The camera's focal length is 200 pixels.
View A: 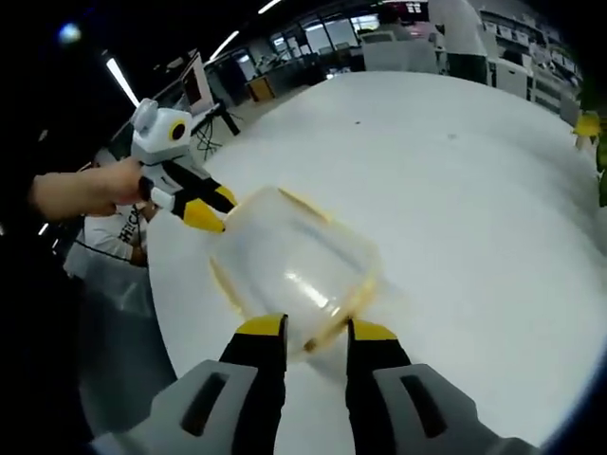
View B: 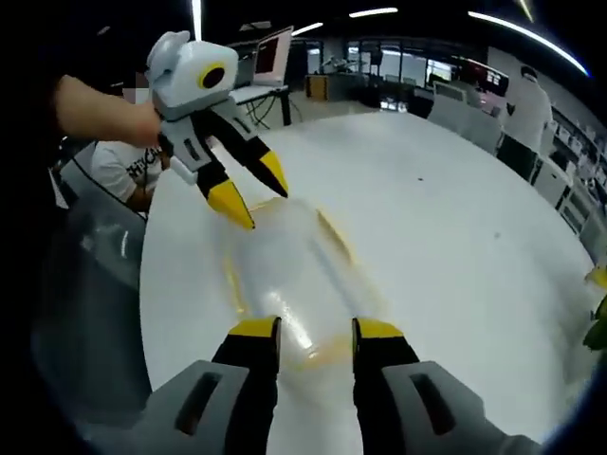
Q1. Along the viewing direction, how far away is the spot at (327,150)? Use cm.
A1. 49.2

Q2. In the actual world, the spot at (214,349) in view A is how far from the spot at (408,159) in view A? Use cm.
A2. 38.9

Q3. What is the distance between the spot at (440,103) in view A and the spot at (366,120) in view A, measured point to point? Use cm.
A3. 22.2

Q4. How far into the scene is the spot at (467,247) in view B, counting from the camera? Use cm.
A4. 25.6

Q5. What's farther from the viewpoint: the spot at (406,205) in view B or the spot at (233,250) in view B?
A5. spot at (406,205) in view B

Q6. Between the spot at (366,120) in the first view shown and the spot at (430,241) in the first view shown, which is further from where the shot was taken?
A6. spot at (366,120) in the first view shown

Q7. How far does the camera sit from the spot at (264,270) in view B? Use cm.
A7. 25.6

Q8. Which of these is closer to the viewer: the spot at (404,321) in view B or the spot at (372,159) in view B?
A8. spot at (404,321) in view B

